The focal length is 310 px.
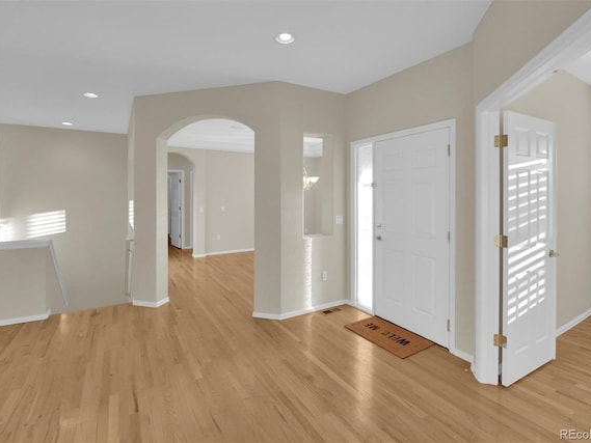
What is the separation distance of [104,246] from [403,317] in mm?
5873

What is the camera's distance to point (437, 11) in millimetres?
2140

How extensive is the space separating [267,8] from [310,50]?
0.69 m

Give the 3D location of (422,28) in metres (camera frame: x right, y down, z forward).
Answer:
(0.97, -1.48, 2.36)

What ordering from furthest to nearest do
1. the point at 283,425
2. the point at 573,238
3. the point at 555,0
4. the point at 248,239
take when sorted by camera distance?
the point at 248,239, the point at 573,238, the point at 283,425, the point at 555,0

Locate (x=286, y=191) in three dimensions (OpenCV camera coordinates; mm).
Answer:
(-107, -342, 3510)

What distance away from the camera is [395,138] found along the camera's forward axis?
3230 millimetres

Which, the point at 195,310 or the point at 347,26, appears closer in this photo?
the point at 347,26

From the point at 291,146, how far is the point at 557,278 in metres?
3.02

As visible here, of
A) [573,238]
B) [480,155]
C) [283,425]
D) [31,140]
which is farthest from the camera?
[31,140]

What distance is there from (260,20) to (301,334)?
2.79 meters

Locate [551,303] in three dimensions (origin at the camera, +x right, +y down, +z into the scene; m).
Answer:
(2.10, 0.67, 2.54)

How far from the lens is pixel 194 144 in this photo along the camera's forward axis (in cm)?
693

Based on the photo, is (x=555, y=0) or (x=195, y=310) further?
(x=195, y=310)

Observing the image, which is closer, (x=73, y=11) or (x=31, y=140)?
(x=73, y=11)

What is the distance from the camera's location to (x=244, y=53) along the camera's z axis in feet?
9.12

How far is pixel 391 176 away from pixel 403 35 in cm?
133

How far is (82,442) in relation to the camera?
5.63ft

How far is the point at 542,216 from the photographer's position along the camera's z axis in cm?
243

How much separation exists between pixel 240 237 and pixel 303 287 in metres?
4.67

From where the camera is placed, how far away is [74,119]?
5.18 m

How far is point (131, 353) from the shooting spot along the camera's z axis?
2.74 meters

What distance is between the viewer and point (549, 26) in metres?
1.40
